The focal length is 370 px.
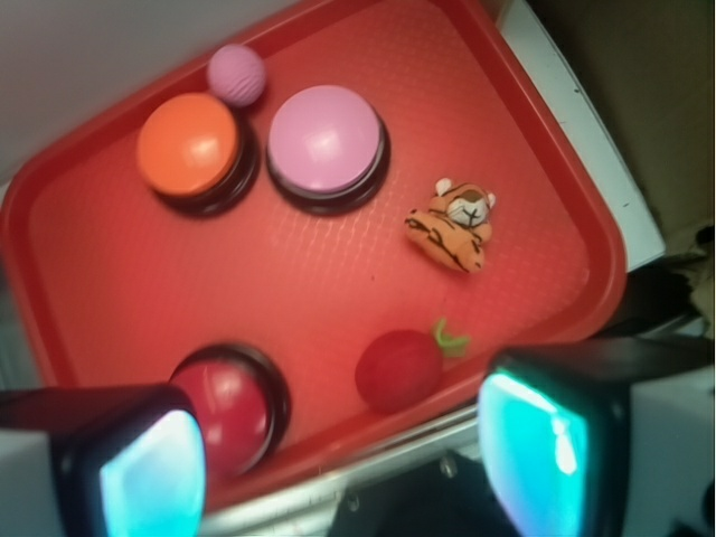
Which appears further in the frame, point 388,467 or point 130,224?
point 130,224

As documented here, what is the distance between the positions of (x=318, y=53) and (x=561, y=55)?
0.187 meters

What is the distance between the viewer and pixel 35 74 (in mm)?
234

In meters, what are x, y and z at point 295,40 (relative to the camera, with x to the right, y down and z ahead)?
(-0.035, -0.184, 0.283)

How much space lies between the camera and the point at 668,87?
0.678 feet

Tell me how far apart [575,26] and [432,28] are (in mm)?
107

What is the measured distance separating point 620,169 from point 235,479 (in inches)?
13.89

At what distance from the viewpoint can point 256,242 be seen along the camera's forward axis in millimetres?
268

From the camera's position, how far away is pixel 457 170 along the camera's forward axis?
10.31 inches

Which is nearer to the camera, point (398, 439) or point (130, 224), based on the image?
point (398, 439)

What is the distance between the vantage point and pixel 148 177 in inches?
9.66

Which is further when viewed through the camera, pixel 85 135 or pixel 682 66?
pixel 85 135

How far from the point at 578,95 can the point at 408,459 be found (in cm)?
29.0

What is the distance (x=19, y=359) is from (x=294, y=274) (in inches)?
9.30

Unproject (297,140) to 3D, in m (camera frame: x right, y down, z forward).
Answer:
(-0.028, -0.086, 0.236)

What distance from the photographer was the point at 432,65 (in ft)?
0.894

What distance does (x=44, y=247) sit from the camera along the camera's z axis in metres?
0.283

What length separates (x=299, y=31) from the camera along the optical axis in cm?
27.9

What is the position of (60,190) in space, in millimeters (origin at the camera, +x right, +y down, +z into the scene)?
(-229, -68, 288)

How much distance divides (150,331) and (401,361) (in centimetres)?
18.3

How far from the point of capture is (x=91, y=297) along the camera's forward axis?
0.275 metres
